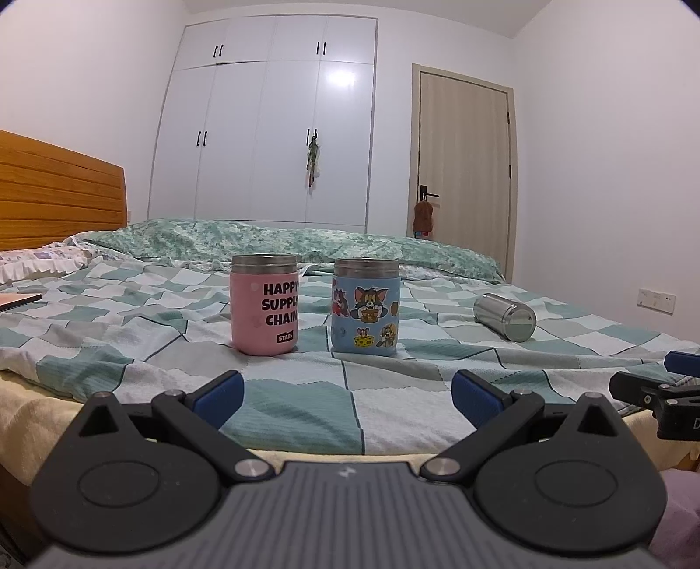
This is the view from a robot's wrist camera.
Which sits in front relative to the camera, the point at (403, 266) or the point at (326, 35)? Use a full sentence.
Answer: For the point at (403, 266) versus the point at (326, 35), closer to the camera is the point at (403, 266).
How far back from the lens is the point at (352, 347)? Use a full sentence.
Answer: In camera coordinates, the point at (352, 347) has a depth of 36cm.
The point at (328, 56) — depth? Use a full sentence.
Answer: The distance from the camera to the point at (328, 56) is 209cm.
